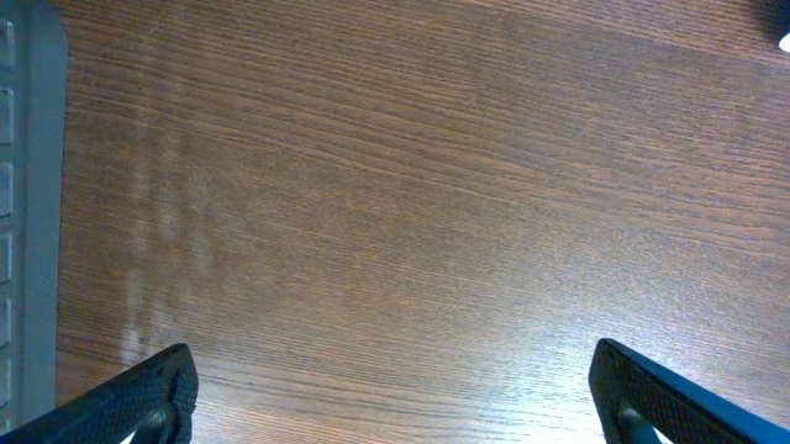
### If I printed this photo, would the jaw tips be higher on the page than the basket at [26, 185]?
no

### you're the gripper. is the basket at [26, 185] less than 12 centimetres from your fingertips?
no

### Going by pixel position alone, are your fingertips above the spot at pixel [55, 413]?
yes

